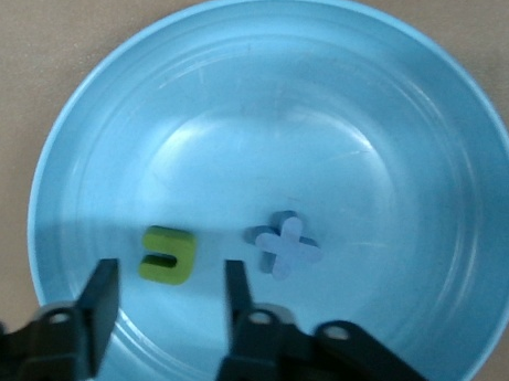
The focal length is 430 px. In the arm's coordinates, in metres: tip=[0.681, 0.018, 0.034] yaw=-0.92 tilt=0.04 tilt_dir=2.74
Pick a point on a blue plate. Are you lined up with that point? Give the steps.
Blue plate: at (251, 107)
Spot straight below the gripper: (175, 272)
Offset right in the image ≈ 0.034 m
Offset up in the image ≈ 0.072 m
Image right, in the arm's axes = (cos(yaw), sin(yaw)) = (cos(-0.92), sin(-0.92)) = (0.606, -0.796)
Image up, in the arm's axes = (-sin(yaw), cos(yaw)) = (0.796, 0.606)
Move = offset right · image right + offset up · image up = 0.034 · (0.606, -0.796) + 0.072 · (0.796, 0.606) = (0.078, 0.017) m
Target = tip + move = (0.681, 0.018) + (0.078, 0.017) = (0.759, 0.035) m
Length of the move = √(0.078² + 0.017²) = 0.080 m
Lined up (within 0.02 m)? 0.080 ≥ 0.02, so no
